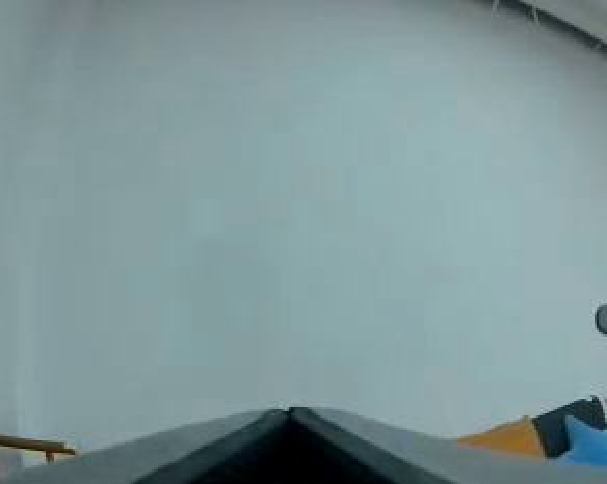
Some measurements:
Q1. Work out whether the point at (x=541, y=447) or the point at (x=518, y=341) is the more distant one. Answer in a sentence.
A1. Measured from the camera, the farther of the point at (x=541, y=447) and the point at (x=518, y=341) is the point at (x=518, y=341).

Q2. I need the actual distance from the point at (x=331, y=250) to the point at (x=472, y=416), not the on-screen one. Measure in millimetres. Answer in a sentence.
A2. The Euclidean distance from the point at (x=331, y=250) to the point at (x=472, y=416) measures 738 mm.

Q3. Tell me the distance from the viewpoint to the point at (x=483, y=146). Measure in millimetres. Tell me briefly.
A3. The point at (x=483, y=146) sits 1158 mm from the camera.

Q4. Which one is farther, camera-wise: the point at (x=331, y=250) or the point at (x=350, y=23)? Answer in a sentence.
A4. Of the point at (x=331, y=250) and the point at (x=350, y=23), the one with the larger depth is the point at (x=350, y=23).

